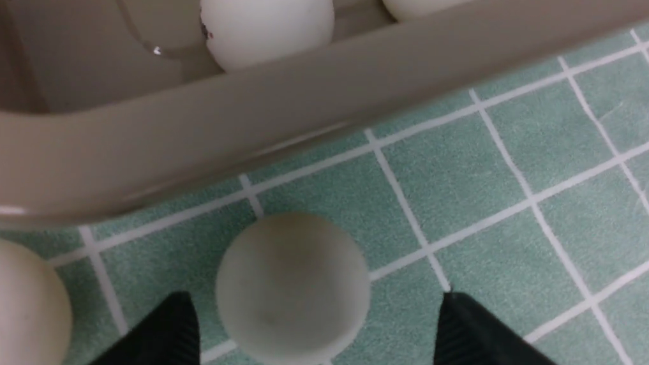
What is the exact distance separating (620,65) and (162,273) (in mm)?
205

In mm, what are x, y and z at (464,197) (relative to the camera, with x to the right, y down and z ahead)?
(48, 5, 198)

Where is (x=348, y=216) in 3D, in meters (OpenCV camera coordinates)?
(0.007, 0.011, 0.182)

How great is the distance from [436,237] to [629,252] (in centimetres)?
7.8

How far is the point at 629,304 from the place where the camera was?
8.08 inches

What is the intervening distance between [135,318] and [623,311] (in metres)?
0.162

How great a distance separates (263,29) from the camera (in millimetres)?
158

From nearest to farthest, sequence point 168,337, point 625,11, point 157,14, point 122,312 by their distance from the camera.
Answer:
point 168,337 → point 625,11 → point 122,312 → point 157,14

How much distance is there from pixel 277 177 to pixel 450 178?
0.201 feet

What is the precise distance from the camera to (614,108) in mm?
238

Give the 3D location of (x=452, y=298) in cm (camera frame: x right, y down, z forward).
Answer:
(2.4, 2.2, 11.1)

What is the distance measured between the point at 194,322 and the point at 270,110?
46 mm

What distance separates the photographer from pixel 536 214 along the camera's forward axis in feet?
0.675

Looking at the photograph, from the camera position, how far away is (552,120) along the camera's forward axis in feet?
0.735

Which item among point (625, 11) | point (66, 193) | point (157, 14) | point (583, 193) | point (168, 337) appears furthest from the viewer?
point (583, 193)

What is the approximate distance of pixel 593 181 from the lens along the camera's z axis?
0.722 ft

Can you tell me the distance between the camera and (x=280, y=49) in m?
0.160

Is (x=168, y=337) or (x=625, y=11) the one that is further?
(x=625, y=11)

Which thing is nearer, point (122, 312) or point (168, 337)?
point (168, 337)

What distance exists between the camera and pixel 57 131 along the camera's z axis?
0.074m

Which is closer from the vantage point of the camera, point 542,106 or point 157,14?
point 157,14

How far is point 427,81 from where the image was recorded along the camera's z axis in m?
0.096
